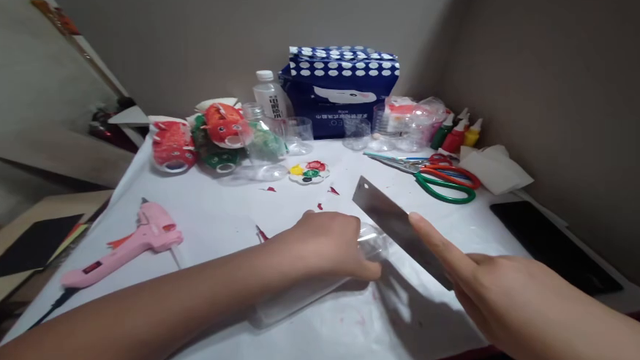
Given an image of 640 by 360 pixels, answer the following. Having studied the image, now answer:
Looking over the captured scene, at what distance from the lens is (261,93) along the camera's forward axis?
49.8cm

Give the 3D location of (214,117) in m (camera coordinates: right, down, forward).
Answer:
(-0.187, -0.148, 0.418)

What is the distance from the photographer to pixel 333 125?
0.53 meters

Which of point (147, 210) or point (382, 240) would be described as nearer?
point (382, 240)

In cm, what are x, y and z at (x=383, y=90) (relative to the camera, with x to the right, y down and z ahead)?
(12.7, -24.0, 41.9)

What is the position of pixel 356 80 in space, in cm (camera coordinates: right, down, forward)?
(6.7, -25.2, 40.0)

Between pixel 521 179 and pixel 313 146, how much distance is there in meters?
0.42

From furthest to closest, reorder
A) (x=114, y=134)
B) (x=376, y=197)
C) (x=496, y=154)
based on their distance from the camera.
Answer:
(x=114, y=134)
(x=496, y=154)
(x=376, y=197)

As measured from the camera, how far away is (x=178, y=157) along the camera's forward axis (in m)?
0.46

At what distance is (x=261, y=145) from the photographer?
1.560 feet

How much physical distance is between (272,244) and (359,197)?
0.415ft

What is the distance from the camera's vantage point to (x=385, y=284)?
297 mm

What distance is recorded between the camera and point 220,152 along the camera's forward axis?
0.45m

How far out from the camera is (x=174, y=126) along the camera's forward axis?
0.54 metres

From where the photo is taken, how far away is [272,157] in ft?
1.57

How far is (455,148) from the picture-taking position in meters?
0.46

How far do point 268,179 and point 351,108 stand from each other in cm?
27.5

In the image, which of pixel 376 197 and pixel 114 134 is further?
pixel 114 134

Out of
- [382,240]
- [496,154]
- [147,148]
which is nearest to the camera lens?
[382,240]

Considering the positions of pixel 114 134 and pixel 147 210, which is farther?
pixel 114 134

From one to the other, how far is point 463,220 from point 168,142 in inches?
22.26

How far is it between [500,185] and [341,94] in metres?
0.39

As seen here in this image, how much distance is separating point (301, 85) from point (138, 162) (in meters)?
0.42
